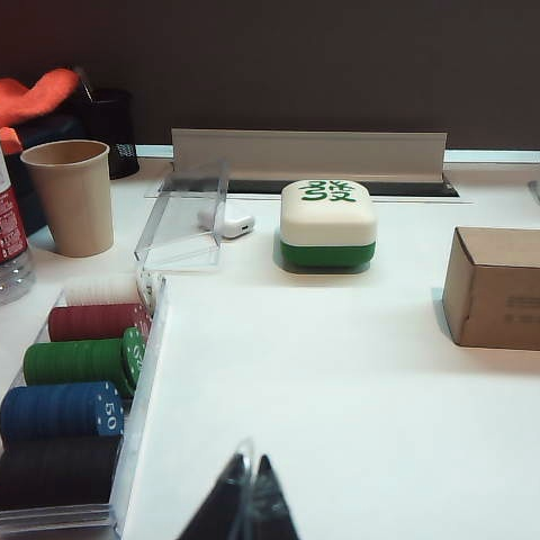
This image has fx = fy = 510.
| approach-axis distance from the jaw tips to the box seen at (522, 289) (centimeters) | 23.5 |
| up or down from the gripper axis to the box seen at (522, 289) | down |
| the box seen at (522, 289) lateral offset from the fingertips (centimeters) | 15.9 to the right |
